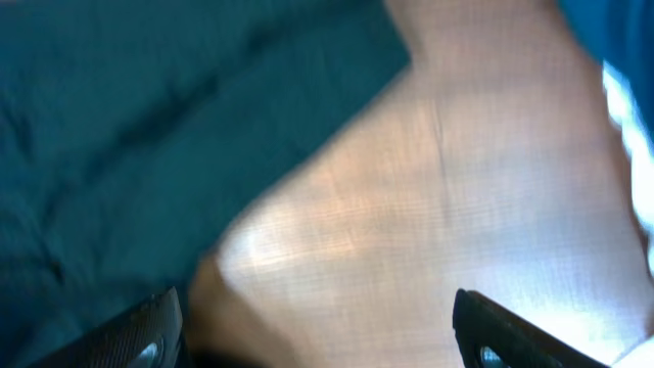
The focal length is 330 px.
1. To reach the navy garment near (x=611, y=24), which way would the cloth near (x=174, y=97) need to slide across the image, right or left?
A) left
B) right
B) right
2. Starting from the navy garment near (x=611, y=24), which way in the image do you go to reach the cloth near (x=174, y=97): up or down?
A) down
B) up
A) down
